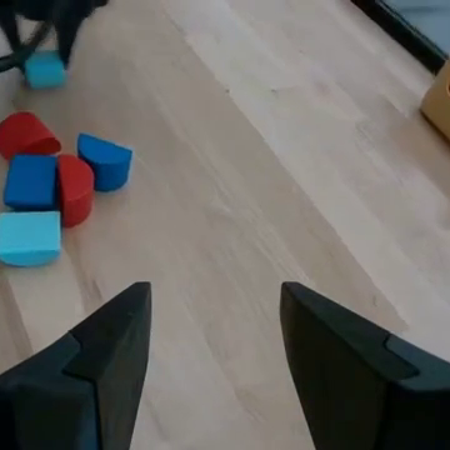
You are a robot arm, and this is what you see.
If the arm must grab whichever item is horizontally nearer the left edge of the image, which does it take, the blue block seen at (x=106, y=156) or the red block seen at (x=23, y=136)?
the red block
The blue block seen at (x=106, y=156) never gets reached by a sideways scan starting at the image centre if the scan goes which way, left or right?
right
